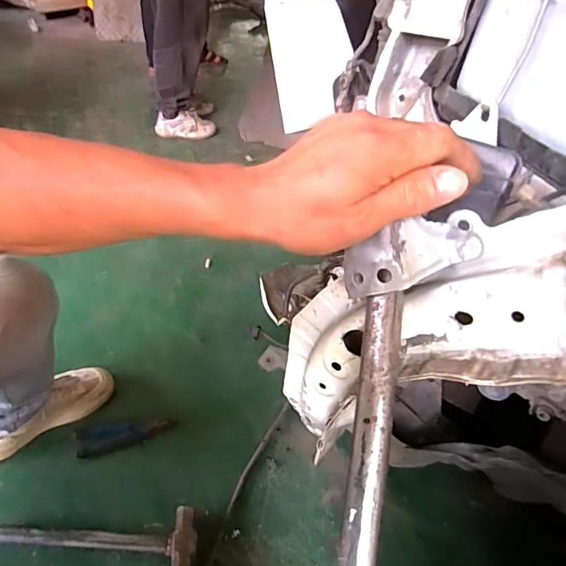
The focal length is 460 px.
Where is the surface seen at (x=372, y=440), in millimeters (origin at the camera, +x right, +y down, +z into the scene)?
(50, 90, 269)

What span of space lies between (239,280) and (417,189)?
105.8 cm

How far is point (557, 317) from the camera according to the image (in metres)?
0.25

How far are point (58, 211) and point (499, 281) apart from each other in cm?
26.9

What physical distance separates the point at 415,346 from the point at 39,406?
68.0 cm

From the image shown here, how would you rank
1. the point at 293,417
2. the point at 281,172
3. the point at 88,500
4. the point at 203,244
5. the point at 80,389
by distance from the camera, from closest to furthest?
the point at 281,172
the point at 88,500
the point at 80,389
the point at 293,417
the point at 203,244

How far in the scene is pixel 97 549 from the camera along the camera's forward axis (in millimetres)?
719

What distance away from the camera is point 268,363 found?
0.98m

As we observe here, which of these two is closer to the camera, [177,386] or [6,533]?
[6,533]

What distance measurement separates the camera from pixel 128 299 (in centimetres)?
116.3

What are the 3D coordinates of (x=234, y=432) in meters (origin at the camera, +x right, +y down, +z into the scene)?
(-0.099, 0.303, 0.931)

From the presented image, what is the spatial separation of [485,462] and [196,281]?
2.830 feet

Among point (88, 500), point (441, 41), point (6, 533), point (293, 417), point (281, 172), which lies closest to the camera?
point (281, 172)

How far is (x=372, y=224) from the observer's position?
0.861ft

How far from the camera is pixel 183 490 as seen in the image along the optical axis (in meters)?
0.83

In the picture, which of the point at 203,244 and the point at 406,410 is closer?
the point at 406,410

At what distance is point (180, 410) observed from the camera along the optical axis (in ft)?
3.13

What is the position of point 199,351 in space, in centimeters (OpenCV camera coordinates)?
(-20.1, 16.4, 109.2)

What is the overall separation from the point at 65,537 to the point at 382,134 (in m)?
0.77

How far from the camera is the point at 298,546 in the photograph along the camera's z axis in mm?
789

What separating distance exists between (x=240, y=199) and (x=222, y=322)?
0.92 m

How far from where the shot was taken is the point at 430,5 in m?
0.54

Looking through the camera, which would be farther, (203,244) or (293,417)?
(203,244)
